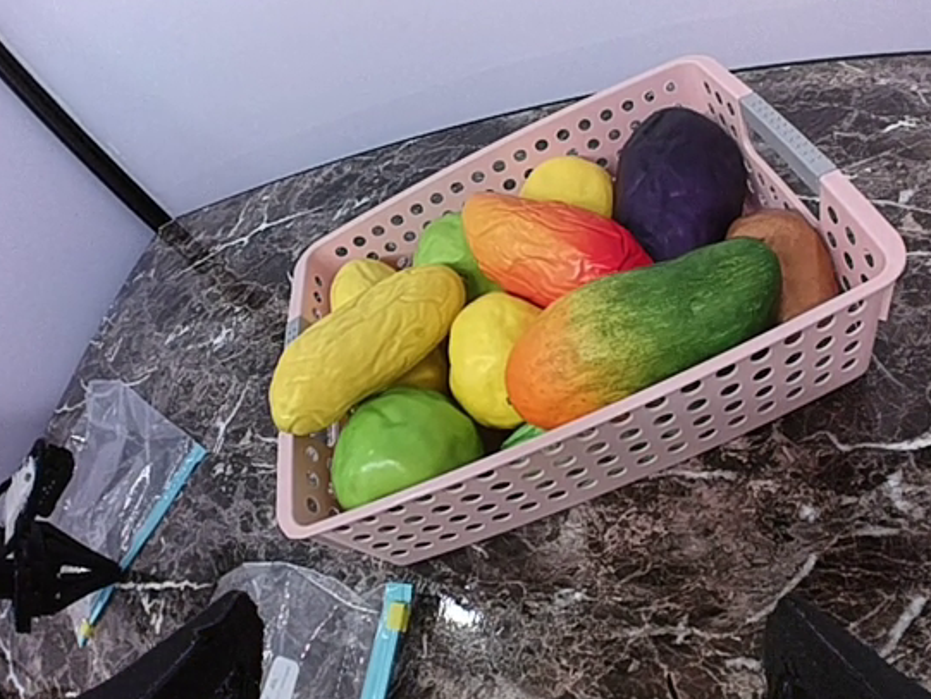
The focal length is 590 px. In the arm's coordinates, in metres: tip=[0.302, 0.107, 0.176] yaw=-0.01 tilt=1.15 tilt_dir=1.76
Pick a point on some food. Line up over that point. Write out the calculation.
Food: at (625, 331)
Going straight down, the gripper lands at: (677, 684)
Offset right in the image ≈ 0.012 m (measured parallel to the ground, though from here the point appears left of the landing spot)
Offset up in the image ≈ 0.116 m
Image right, in the arm's axes = (cos(yaw), sin(yaw)) = (cos(-0.01), sin(-0.01)) = (1.000, -0.010)
Image up, in the arm's axes = (-sin(yaw), cos(yaw)) = (0.010, 1.000)
Move = offset right × image right + offset up × image up = 0.012 × (1.000, -0.010) + 0.116 × (0.010, 1.000) = (0.013, 0.116) m
Goal = tip + move = (0.302, 0.107) + (0.013, 0.116) = (0.315, 0.223) m
Distance to move = √(0.013² + 0.116²) = 0.117 m
Already lined up (within 0.02 m)? 0.117 ≥ 0.02, so no
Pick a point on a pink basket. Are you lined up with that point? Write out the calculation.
Pink basket: at (725, 396)
Going straight down, the gripper lands at: (677, 684)
Offset right in the image ≈ 0.041 m
Offset up in the image ≈ 0.105 m
Image right, in the arm's axes = (cos(yaw), sin(yaw)) = (cos(-0.01), sin(-0.01)) = (1.000, -0.010)
Image up, in the arm's axes = (-sin(yaw), cos(yaw)) = (0.010, 1.000)
Move = offset right × image right + offset up × image up = 0.041 × (1.000, -0.010) + 0.105 × (0.010, 1.000) = (0.042, 0.105) m
Goal = tip + move = (0.302, 0.107) + (0.042, 0.105) = (0.344, 0.212) m
Distance to move = √(0.042² + 0.105²) = 0.113 m
Lined up (within 0.02 m)? 0.113 ≥ 0.02, so no
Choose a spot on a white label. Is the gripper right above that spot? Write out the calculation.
White label: at (277, 689)
Going straight down, the gripper lands at: (677, 684)
Offset right in the image ≈ -0.198 m
Offset up in the image ≈ -0.005 m
Image right, in the arm's axes = (cos(yaw), sin(yaw)) = (cos(-0.01), sin(-0.01)) = (1.000, -0.010)
Image up, in the arm's axes = (-sin(yaw), cos(yaw)) = (0.010, 1.000)
Move = offset right × image right + offset up × image up = -0.198 × (1.000, -0.010) + (-0.005) × (0.010, 1.000) = (-0.198, -0.003) m
Goal = tip + move = (0.302, 0.107) + (-0.198, -0.003) = (0.104, 0.104) m
Distance to move = √((-0.198)² + (-0.003)²) = 0.198 m
Lined up (within 0.02 m)? 0.198 ≥ 0.02, so no
